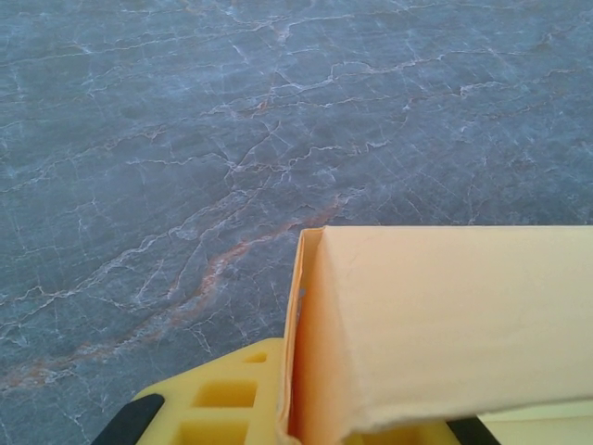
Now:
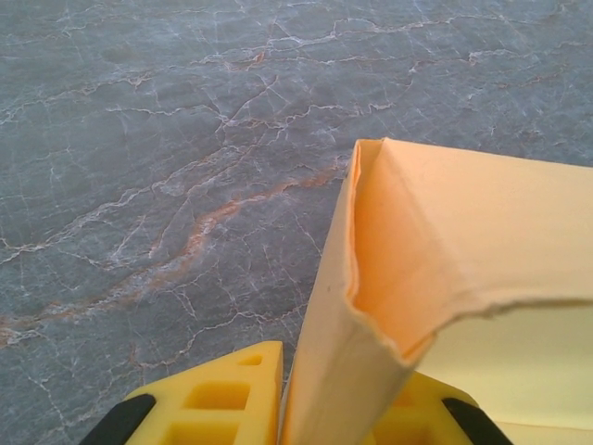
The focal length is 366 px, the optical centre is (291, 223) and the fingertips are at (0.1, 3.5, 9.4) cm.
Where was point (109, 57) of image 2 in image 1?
[128, 114]
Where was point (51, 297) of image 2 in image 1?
[82, 338]
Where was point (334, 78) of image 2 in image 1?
[333, 120]
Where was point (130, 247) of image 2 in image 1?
[150, 290]
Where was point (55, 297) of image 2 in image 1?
[85, 338]
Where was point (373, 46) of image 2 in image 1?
[369, 87]
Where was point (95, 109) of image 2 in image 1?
[117, 163]
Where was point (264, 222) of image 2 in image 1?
[271, 260]
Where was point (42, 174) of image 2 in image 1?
[71, 226]
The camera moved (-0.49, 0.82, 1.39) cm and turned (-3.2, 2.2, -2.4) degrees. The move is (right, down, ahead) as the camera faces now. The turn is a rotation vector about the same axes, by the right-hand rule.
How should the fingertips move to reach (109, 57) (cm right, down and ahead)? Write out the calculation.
In image 1: (128, 114)
Lens distortion: small
With the camera's turn undone = (128, 114) rotated by (3.2, -2.2, 2.4) degrees = (113, 82)
Parallax in y = 82 - 57 = 25 px
Pixels from centre = 82 - 223 = -141 px
Depth = (focal length * move down - pixels from centre * move ahead) / parallax = (366 * 0.82 - (-141) * 1.39) / 25 = (300.12 - (-195.99)) / 25 = 496.11 / 25 = 19.8 cm
Right of the camera ≈ -10.0 cm
Down from the camera ≈ -9.1 cm
From the fingertips = (right, down, depth) - fingertips = (-10.0, -9.1, 19.8) - (0.1, 3.5, 9.4) = (-10.1, -12.6, 10.4) cm
Between the fingers? no
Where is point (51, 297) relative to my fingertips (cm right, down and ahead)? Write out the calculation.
In image 1: (82, 338)
Lens distortion: small, but the point shifts too little to triangulate reliably
Estimated depth ≈ 13.1 cm
Right of the camera = (x - centre x) * depth / focal length = (51 - 291) * 13.1 / 366 = -8.6 cm
Down from the camera = (y - centre y) * depth / focal length = (297 - 223) * 13.1 / 366 = 2.6 cm
From the fingertips = (right, down, depth) - fingertips = (-8.6, 2.6, 13.1) - (0.1, 3.5, 9.4) = (-8.7, -0.9, 3.7) cm
Between the fingers? no
